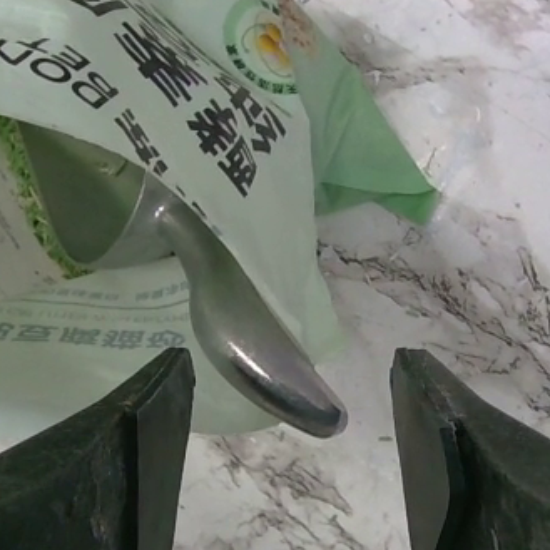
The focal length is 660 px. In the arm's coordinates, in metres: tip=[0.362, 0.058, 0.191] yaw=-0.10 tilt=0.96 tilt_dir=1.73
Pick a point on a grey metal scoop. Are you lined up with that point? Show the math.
Grey metal scoop: pixel (254, 351)
Going straight down, the gripper lands at: (309, 355)
Gap right in the image ≈ -0.012 m
Gap up in the image ≈ 0.001 m
Image right, in the arm's axes = (cos(yaw), sin(yaw)) = (cos(-0.10), sin(-0.10)) = (0.995, -0.100)
Image up, in the arm's axes = (-sin(yaw), cos(yaw)) = (0.100, 0.995)
Move = gap right * image right + gap up * image up = -0.012 * (0.995, -0.100) + 0.001 * (0.100, 0.995) = (-0.012, 0.002) m
Goal = tip + move = (0.362, 0.058) + (-0.012, 0.002) = (0.350, 0.060) m
Distance to move = sqrt((-0.012)^2 + 0.002^2) = 0.012 m
Lined up (within 0.02 m)? 0.012 < 0.02, so yes
